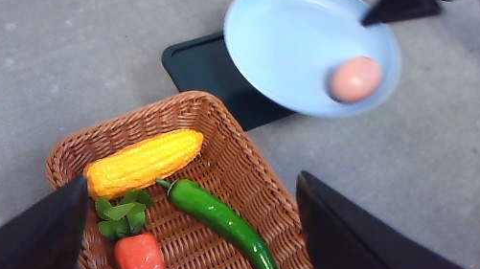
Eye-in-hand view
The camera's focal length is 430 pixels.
Input: Ignore everything else; how wide is the egg at pixel (355, 79) (meters)?
Output: about 0.06 metres
Input: What depth would a depth sensor at the camera report for the green pepper at pixel (190, 197) (meters)?
Output: about 0.43 metres
Input: Looking at this photo, what's the depth of the egg at pixel (355, 79) (meters)?
Output: about 0.49 metres
